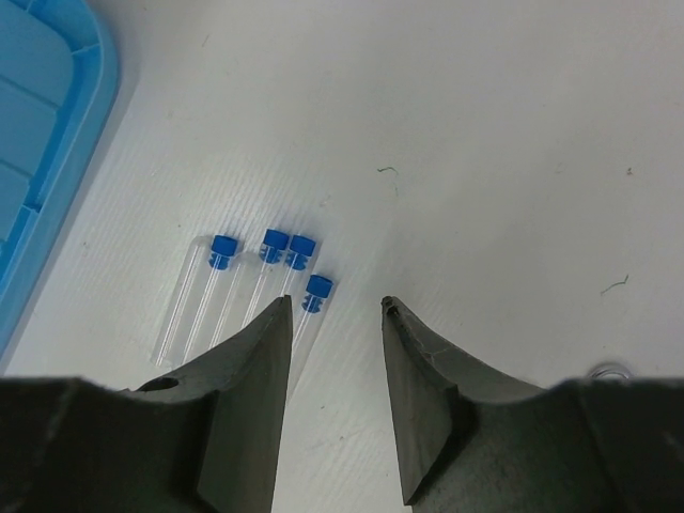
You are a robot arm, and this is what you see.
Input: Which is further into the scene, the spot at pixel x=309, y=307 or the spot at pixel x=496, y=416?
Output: The spot at pixel x=309, y=307.
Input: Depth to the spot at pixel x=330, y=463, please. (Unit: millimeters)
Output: 238 mm.
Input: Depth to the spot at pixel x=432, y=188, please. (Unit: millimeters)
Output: 223 mm.
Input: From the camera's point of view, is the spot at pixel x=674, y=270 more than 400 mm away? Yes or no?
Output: No.
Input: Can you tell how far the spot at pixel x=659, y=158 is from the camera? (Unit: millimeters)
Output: 214 mm.
